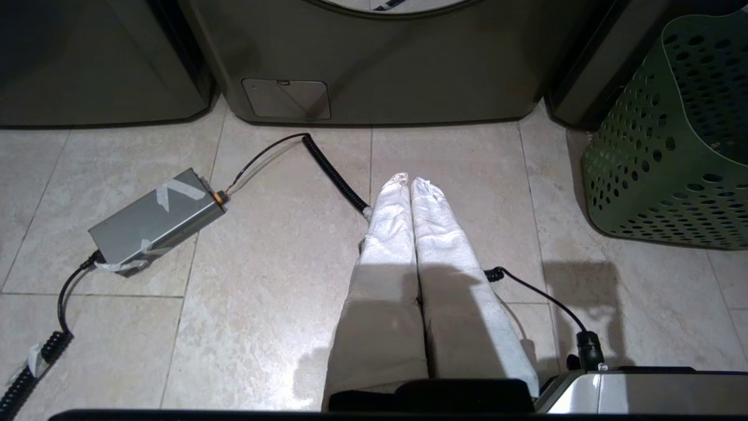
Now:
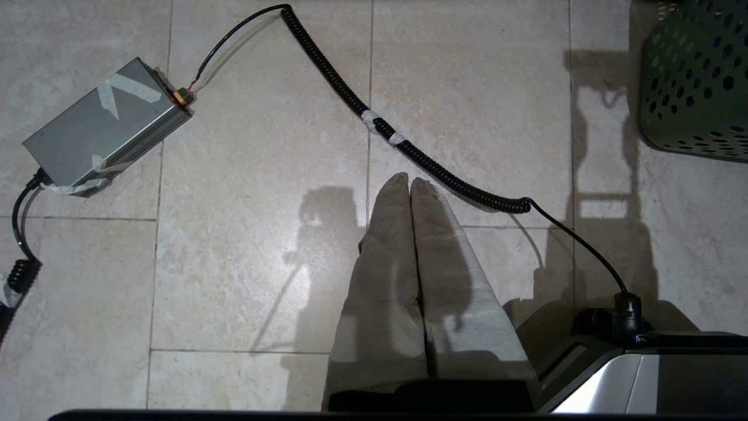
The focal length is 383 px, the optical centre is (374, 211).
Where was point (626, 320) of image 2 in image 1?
[588, 352]
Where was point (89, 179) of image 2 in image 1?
[134, 259]
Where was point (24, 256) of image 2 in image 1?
[60, 329]
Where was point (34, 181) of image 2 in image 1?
[88, 262]
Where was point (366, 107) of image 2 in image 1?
[366, 205]
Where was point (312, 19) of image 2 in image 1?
[325, 143]
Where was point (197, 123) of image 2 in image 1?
[228, 218]
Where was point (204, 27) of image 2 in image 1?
[243, 149]
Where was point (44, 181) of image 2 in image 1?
[98, 261]
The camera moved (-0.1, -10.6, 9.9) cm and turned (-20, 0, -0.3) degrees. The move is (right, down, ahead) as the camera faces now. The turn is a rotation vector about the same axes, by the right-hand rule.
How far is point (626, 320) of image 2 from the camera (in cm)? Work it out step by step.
In image 1: (588, 352)
Lens distortion: small
Corrected for the turn = (588, 352) rotated by (20, 0, 0.3) degrees = (574, 213)
Parallax in y = 213 - 320 = -107 px
Pixels from centre = 213 - 211 = 2 px
Depth = (focal length * move down - pixels from centre * move ahead) / parallax = (383 * (-10.6) - 2 * 9.9) / (-107) = (-4059.8 - 19.8) / (-107) = -4079.6 / (-107) = 38.1 cm
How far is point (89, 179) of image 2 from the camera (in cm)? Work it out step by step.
In image 1: (134, 259)
Lens distortion: small
Corrected for the turn = (134, 259) rotated by (20, 0, 0.3) degrees = (130, 122)
Parallax in y = 122 - 179 = -57 px
Pixels from centre = 122 - 211 = -89 px
Depth = (focal length * move down - pixels from centre * move ahead) / parallax = (383 * (-10.6) - (-89) * 9.9) / (-57) = (-4059.8 - (-881.1)) / (-57) = -3178.7 / (-57) = 55.8 cm
